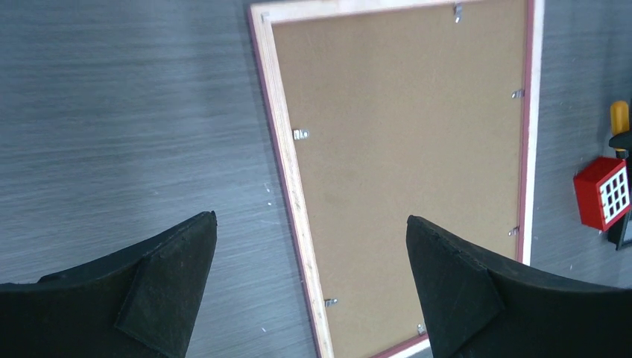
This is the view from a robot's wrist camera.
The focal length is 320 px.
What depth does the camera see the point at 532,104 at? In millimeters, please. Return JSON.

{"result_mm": 399}

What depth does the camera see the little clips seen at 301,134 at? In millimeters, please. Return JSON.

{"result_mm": 314}

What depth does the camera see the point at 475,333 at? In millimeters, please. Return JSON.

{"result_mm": 84}

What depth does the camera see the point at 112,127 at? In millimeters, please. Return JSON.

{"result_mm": 262}

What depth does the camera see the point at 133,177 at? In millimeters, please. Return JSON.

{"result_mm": 277}

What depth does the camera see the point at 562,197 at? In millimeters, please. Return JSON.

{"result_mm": 491}

